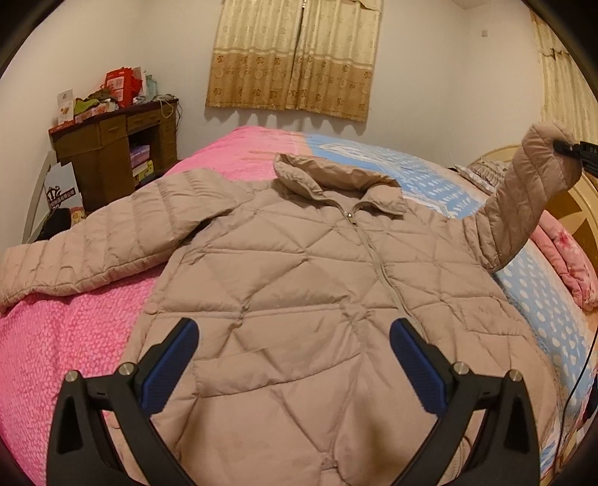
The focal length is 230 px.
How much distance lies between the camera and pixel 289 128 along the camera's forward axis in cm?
189.2

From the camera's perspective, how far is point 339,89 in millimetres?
1581

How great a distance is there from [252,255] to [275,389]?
139 mm

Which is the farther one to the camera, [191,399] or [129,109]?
[129,109]

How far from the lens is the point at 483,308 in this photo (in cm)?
21.1

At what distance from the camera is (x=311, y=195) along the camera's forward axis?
1.213 feet

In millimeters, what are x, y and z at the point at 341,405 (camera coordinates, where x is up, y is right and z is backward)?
(-105, 35, -133)

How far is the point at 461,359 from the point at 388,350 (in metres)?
0.081

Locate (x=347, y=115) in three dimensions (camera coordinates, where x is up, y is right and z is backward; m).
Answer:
(1.257, 0.495, -1.734)

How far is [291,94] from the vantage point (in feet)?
5.314

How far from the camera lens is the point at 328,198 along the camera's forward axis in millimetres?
387

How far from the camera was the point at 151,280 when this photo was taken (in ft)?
0.740

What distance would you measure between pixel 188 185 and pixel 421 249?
1.188 ft

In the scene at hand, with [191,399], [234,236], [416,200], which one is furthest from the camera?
[416,200]

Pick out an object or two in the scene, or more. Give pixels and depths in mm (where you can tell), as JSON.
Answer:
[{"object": "beige quilted jacket", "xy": [299, 284], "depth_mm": 215}, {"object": "cluttered brown desk", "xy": [112, 157], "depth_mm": 1035}, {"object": "bed", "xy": [49, 337]}]

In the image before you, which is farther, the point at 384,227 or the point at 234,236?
the point at 384,227

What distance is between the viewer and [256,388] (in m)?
0.136

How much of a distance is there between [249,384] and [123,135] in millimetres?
1702
